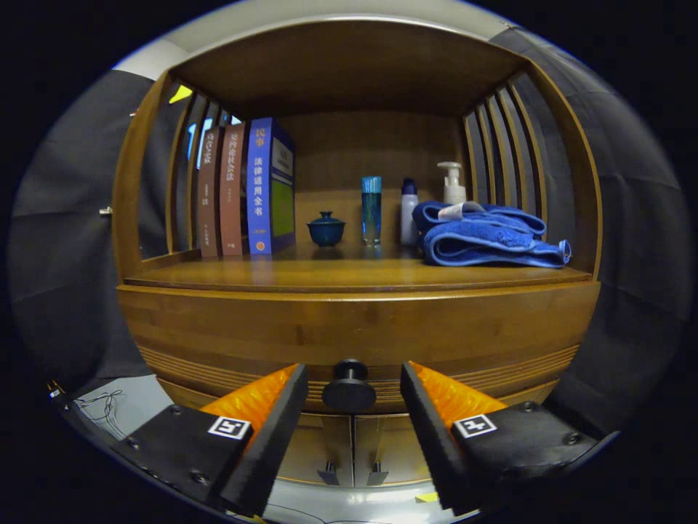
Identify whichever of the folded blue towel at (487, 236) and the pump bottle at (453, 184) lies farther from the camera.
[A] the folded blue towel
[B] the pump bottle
[B]
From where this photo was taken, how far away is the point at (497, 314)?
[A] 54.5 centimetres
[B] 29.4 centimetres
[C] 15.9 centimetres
[C]
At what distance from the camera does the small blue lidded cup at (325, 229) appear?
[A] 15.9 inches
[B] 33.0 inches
[A]
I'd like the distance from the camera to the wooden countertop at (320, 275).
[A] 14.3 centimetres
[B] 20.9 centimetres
[B]
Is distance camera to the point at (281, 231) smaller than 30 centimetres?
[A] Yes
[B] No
[B]
